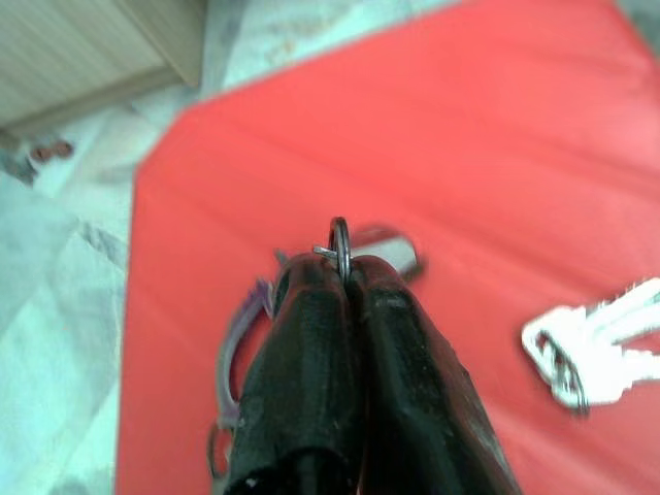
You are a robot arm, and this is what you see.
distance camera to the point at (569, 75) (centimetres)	17
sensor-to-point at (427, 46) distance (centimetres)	20
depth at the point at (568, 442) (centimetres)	12
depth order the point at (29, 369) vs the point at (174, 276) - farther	point at (29, 369)
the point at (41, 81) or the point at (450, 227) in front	point at (450, 227)
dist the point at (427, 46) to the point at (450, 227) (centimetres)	10
